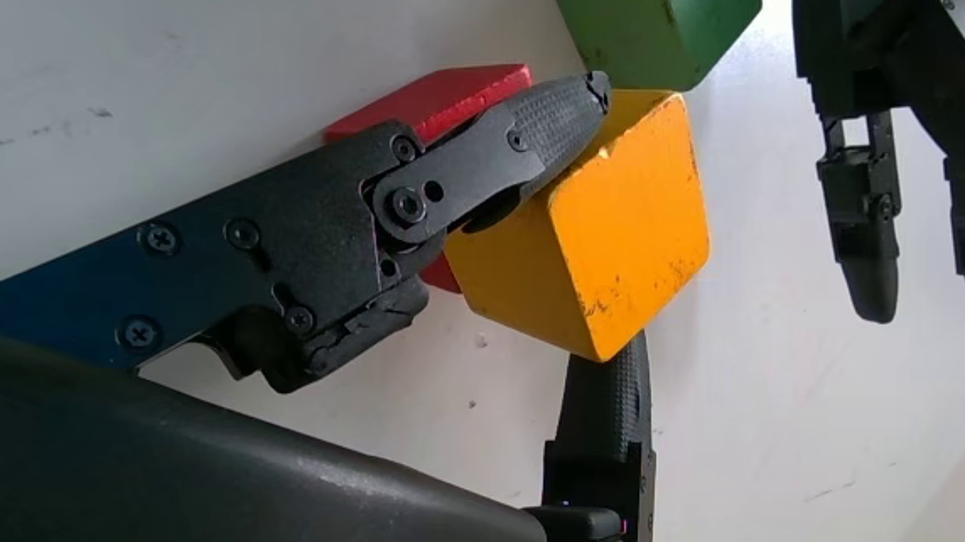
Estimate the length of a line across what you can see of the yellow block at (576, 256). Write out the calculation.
Actual span ≈ 5.5 cm
Endpoints: (502, 322), (693, 154)
Apparent span = √((693 - 502)² + (322 - 154)²) = 254 px
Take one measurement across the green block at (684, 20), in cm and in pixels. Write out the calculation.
Actual span ≈ 6.4 cm
Endpoints: (566, 20), (751, 20)
Apparent span = 751 - 566 = 185 px
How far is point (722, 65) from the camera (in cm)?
29.8
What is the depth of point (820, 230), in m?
0.39
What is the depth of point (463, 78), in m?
0.19
